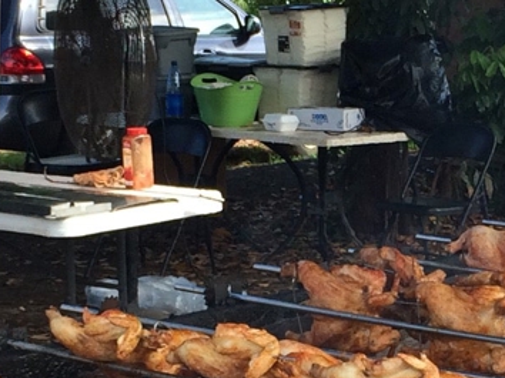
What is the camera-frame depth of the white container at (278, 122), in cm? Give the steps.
Opposite edges: (261, 121), (299, 123)
True size parallel to the image plane ≈ 27.3 cm
Apparent size = √((299 - 261)² + (123 - 121)²) = 38 px
Focal length ≈ 1150 px
Depth = focal length · true size / apparent size = 1150 · 27.3 / 38 = 826.2 cm
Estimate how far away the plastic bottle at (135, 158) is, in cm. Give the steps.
Opposite edges: (136, 126), (138, 189)
True size parallel to the image plane ≈ 29.2 cm
Apparent size = √((138 - 136)² + (189 - 126)²) = 63 px
Depth = focal length · true size / apparent size = 1150 · 29.2 / 63 = 533.0 cm
